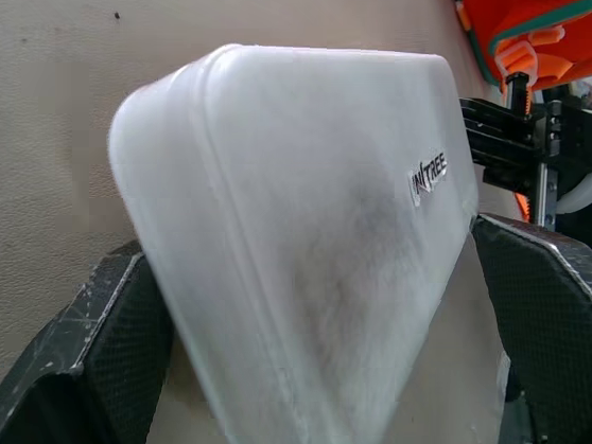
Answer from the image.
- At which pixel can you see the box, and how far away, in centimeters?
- (x=305, y=236), 7 centimetres
